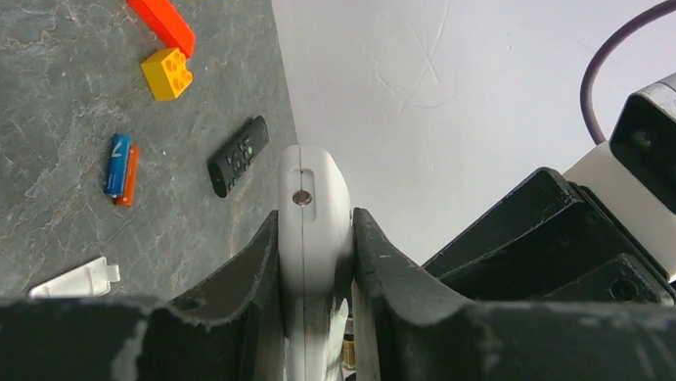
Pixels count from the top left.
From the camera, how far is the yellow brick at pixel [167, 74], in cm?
Its depth is about 32.9 centimeters.

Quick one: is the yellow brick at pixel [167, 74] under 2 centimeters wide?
no

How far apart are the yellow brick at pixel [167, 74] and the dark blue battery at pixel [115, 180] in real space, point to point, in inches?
I get 3.8 inches.

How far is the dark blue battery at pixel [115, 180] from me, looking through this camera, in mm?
Roughly 279 millimeters.

